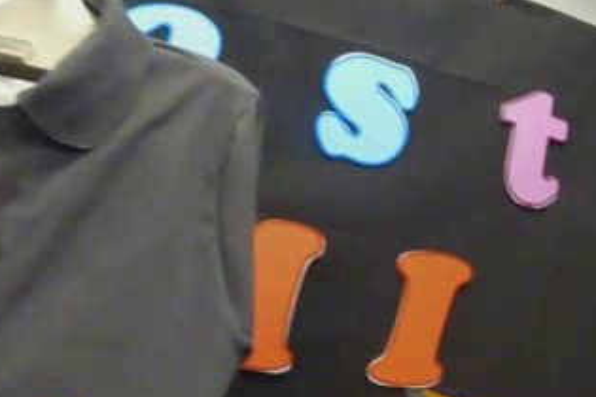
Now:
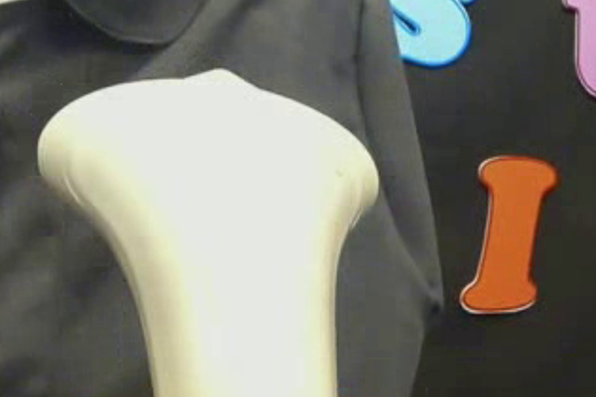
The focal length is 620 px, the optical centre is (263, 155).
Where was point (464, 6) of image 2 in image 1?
[405, 113]
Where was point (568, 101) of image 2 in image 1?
[494, 206]
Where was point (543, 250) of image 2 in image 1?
[453, 336]
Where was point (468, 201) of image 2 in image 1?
[385, 287]
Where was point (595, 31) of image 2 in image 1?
[529, 144]
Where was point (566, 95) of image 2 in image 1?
[493, 201]
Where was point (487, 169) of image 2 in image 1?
[405, 261]
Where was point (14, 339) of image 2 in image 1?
out of view
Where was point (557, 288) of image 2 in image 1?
[462, 370]
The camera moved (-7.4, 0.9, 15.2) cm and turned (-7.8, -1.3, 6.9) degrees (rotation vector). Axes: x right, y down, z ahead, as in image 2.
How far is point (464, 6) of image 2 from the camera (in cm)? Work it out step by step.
In image 1: (405, 113)
Lens distortion: too large to triangulate
Depth by eye ≈ 108.7 cm
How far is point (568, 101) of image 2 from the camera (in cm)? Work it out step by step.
In image 1: (494, 206)
Lens distortion: too large to triangulate
Depth by eye ≈ 110.5 cm
